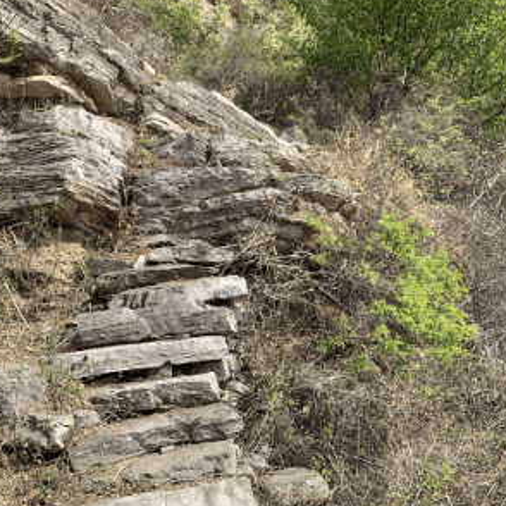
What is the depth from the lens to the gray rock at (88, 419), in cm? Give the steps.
Opposite edges: (73, 418), (101, 418)
True size across the view ≈ 20.7 cm
Size in pixels = 101 - 73 = 28 px
Focal length ≈ 520 px
Depth = focal length · true size / size in pixels = 520 · 20.7 / 28 = 384.4 cm
